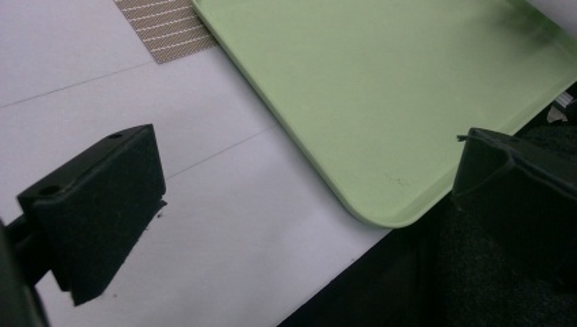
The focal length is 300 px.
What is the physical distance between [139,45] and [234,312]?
0.20 m

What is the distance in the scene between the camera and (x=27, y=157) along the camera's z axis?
171mm

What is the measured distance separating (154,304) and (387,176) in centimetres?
16.7

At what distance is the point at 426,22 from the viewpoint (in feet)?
1.04

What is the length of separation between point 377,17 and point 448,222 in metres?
0.21

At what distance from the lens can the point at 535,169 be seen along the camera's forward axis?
6.3cm

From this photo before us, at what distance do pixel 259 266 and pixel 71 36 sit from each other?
21.5cm

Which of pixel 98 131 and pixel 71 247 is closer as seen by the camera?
pixel 71 247

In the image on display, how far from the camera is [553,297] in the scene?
0.655 ft

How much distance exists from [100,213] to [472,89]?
12.58 inches

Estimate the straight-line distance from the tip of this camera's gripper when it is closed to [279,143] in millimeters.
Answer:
106

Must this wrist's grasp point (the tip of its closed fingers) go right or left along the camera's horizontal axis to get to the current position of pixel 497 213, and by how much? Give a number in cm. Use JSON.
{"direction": "right", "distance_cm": 4.7}

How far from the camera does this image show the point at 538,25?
14.12 inches

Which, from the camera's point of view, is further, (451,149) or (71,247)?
(451,149)

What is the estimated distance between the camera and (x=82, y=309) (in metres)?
0.14

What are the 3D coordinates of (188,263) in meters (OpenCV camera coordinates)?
(-0.056, 0.055, 0.164)

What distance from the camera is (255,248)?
0.17 metres

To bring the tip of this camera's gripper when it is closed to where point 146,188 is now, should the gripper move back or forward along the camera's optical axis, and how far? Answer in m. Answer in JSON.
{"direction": "back", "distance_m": 0.028}

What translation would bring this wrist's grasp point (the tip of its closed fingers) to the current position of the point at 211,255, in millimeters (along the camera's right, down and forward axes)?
(-49, 57, 61)

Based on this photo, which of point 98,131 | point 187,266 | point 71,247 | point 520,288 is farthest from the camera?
point 520,288

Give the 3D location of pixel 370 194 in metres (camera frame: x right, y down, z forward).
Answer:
(0.057, 0.021, 0.205)

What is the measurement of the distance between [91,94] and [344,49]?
20.6 cm

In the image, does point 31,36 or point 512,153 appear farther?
point 31,36

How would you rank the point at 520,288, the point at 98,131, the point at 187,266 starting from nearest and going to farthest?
the point at 187,266 < the point at 98,131 < the point at 520,288

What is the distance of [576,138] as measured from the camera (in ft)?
0.94

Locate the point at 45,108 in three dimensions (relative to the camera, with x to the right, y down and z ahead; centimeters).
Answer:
(-15.5, -3.5, 18.7)

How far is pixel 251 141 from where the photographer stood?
0.21 m
